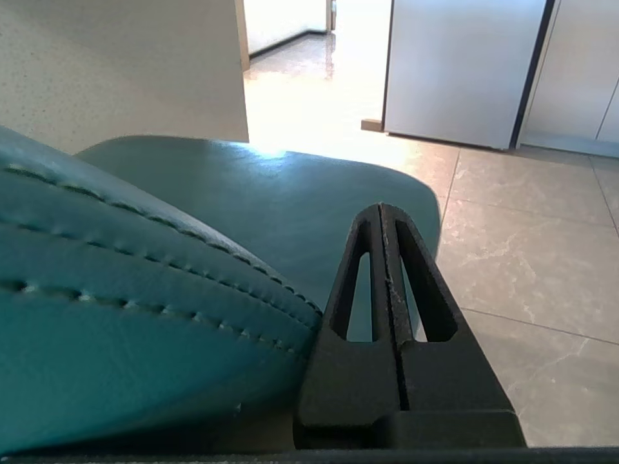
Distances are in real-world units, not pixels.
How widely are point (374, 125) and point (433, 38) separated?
528mm

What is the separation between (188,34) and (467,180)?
1.357m

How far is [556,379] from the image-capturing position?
36.56 inches

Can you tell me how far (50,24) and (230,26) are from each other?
0.355m

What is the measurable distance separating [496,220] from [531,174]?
46.8 centimetres

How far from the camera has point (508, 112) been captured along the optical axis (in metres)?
1.820

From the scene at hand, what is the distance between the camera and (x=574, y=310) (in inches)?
43.45

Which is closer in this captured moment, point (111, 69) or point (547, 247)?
point (111, 69)

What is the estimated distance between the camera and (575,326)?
1.055m

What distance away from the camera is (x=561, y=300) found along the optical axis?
44.83 inches

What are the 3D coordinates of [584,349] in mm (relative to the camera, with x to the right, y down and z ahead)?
(700, 300, 995)

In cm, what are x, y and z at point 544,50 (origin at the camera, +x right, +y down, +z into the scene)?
(101.4, -78.4, 170.8)

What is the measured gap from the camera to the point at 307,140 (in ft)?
6.733

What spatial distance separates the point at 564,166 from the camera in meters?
1.820

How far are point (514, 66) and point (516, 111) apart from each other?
199 mm

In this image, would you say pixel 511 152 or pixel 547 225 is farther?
pixel 511 152

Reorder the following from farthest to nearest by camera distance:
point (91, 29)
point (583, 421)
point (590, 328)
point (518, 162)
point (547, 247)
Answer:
point (518, 162)
point (547, 247)
point (590, 328)
point (583, 421)
point (91, 29)

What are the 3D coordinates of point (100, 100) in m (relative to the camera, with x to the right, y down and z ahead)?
(-0.289, -0.183, 0.604)

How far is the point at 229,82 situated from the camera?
83.7 centimetres

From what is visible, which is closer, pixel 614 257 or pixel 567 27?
pixel 614 257

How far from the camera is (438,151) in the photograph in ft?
6.434

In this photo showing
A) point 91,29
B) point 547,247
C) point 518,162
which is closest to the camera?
point 91,29

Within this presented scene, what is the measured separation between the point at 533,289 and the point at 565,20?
47.49 inches
